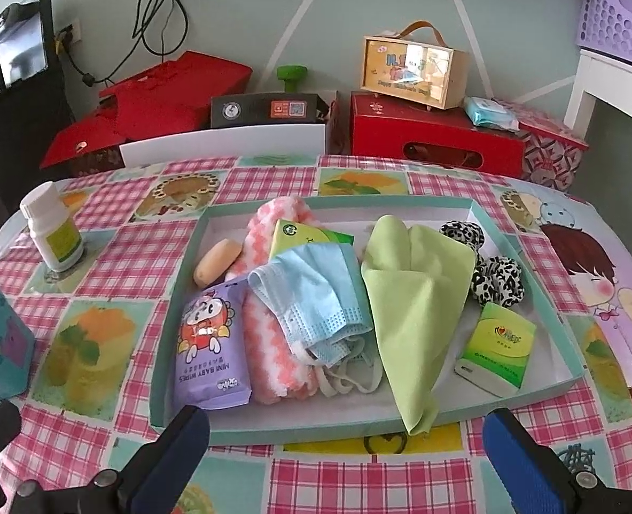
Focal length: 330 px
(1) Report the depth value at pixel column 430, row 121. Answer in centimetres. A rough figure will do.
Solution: Around 54 centimetres.
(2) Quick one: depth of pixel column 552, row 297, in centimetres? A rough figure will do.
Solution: Maybe 26 centimetres.
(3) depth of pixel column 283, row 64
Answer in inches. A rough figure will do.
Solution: The depth is 28 inches.
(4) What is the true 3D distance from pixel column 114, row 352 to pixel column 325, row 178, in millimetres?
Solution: It comes to 320 millimetres.
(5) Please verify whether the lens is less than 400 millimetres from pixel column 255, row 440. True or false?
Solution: true
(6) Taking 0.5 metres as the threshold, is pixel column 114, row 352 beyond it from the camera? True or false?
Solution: false
